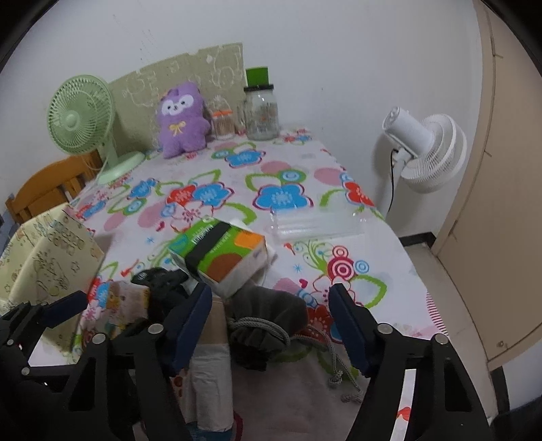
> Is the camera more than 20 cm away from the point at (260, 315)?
No.
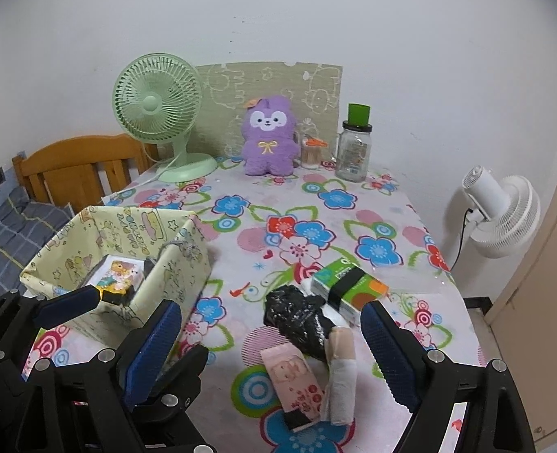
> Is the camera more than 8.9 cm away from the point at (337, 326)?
Yes.
